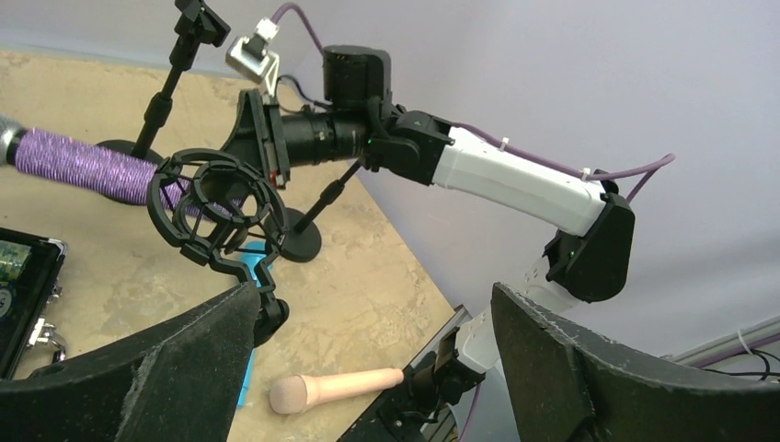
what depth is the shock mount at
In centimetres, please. 25.2 centimeters
